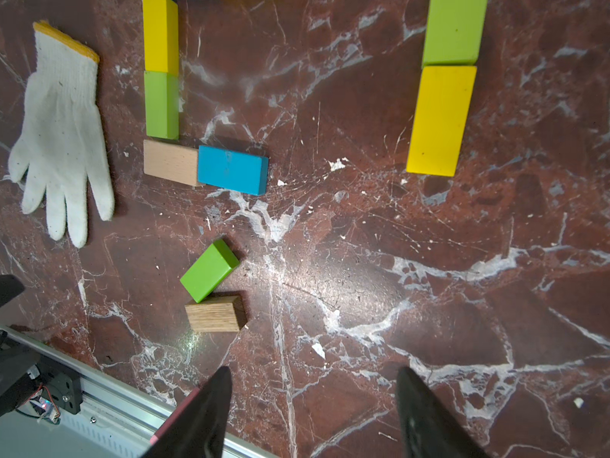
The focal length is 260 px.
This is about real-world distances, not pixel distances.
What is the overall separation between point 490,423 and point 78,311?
48.5 cm

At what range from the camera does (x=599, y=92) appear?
0.474ft

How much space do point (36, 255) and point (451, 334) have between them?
1.656 feet

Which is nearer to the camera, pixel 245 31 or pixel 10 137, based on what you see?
pixel 245 31

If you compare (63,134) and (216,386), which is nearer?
(216,386)

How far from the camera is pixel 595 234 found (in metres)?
0.16

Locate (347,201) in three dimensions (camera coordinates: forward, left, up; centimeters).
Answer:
(20.6, -3.4, 2.1)

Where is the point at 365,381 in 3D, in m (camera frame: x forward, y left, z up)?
(0.236, -0.056, -0.132)

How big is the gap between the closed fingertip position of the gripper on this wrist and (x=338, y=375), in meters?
0.17

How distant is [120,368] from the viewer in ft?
1.16

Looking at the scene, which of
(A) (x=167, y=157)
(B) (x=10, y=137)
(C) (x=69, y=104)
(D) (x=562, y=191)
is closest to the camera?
(D) (x=562, y=191)

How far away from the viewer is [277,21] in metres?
0.19

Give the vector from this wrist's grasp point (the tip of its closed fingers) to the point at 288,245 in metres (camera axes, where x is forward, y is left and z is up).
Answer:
(0.137, 0.019, 0.037)

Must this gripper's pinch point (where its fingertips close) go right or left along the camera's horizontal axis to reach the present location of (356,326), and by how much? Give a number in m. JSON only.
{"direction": "right", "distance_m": 0.042}

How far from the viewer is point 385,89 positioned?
0.18 m

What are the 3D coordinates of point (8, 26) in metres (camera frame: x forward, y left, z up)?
(0.281, 0.312, 0.198)

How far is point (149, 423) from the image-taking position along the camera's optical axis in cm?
35.7

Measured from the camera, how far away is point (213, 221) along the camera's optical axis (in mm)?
252

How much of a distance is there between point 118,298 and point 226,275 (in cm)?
17.7

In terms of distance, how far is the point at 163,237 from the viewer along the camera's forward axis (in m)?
0.28

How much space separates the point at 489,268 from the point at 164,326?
0.33 m

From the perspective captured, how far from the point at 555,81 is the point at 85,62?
374 mm

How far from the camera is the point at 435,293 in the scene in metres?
0.20

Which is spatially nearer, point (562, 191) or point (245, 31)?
point (562, 191)

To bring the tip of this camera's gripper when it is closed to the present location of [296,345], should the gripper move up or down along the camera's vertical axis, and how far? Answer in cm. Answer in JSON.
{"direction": "down", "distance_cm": 5.6}

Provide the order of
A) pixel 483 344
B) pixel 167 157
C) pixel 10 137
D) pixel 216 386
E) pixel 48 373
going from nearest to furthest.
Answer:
pixel 216 386 → pixel 483 344 → pixel 167 157 → pixel 10 137 → pixel 48 373

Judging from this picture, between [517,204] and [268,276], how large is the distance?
0.20 meters
